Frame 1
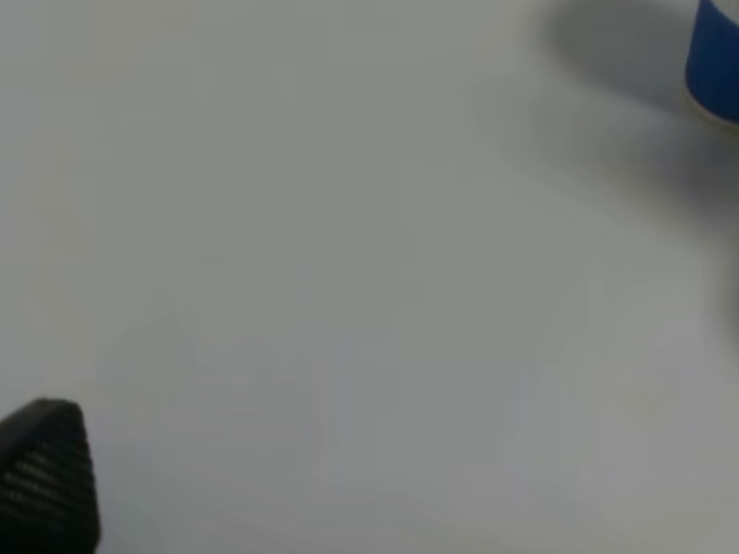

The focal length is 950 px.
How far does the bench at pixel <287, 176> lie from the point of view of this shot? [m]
Roughly 0.48 meters.
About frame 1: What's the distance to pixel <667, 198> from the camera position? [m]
Roughly 0.46 meters.
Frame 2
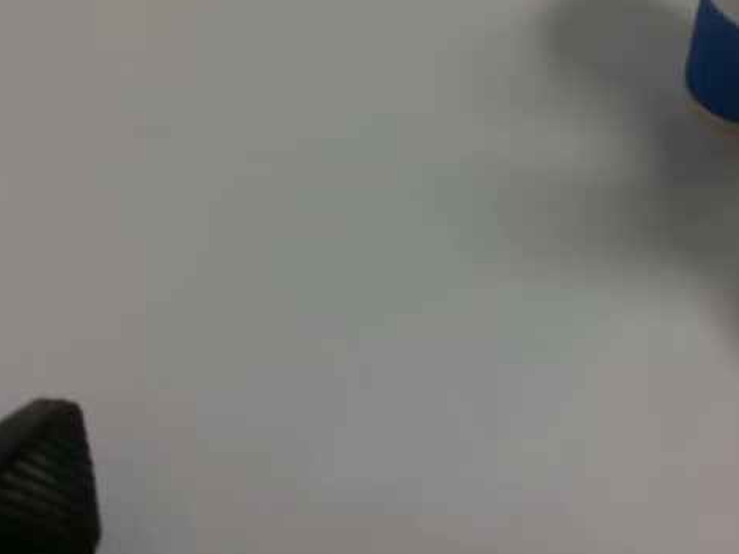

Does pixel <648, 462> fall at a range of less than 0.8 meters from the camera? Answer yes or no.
Yes.
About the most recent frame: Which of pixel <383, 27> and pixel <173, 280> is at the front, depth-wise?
Pixel <173, 280>.
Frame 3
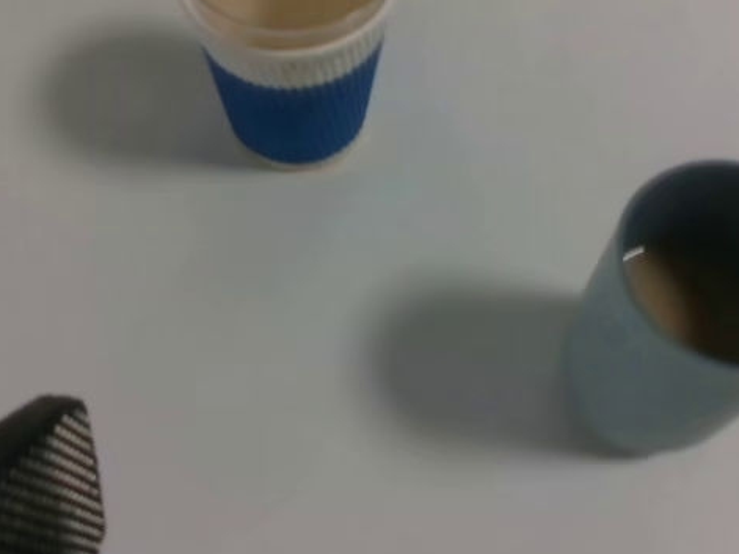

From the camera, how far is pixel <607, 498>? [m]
Roughly 0.31 meters.
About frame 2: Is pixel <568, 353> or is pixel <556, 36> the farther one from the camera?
Pixel <556, 36>.
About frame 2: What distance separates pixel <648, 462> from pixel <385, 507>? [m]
Roughly 0.11 meters.
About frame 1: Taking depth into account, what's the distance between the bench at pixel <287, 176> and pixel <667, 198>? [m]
Roughly 0.19 meters.
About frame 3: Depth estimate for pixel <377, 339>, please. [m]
Roughly 0.33 meters.
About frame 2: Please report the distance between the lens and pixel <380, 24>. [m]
Roughly 0.55 meters.
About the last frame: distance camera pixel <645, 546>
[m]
Roughly 0.30 meters.
